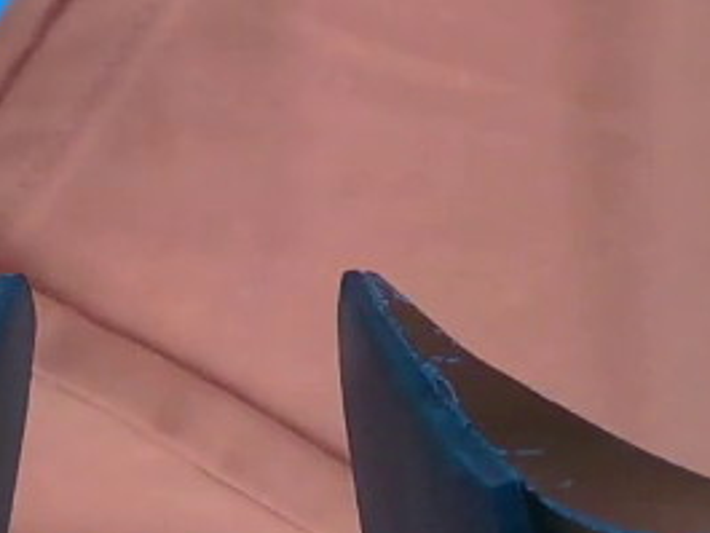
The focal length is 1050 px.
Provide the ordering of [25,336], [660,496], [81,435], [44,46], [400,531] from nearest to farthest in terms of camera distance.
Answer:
1. [660,496]
2. [400,531]
3. [25,336]
4. [44,46]
5. [81,435]

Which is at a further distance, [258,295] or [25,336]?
[258,295]

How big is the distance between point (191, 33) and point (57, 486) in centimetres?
9.3

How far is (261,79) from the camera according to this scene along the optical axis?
187mm

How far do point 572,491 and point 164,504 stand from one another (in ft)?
0.485

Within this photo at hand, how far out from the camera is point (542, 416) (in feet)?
0.321

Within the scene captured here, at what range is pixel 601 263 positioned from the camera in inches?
8.87

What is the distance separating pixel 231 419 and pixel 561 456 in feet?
0.428

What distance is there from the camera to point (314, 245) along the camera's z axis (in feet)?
0.668

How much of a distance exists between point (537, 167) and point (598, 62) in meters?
0.023

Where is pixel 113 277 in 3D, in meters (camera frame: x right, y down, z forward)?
(-0.045, 0.002, 0.191)

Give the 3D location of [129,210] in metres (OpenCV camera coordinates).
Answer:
(-0.042, -0.011, 0.188)

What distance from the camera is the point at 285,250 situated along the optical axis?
0.662ft

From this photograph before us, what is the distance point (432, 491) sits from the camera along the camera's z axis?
3.96 inches

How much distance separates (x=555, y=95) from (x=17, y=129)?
0.338 feet

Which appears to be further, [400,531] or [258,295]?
[258,295]

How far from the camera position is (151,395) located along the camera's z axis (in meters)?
0.203

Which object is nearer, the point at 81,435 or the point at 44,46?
the point at 44,46

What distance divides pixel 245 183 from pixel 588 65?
7.0 cm

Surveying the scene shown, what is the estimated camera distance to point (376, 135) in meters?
0.199

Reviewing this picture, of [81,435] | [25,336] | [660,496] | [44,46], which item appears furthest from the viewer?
[81,435]

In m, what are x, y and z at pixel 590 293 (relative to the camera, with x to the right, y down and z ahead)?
(0.047, 0.005, 0.227)

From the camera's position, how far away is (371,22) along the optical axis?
19.0 cm
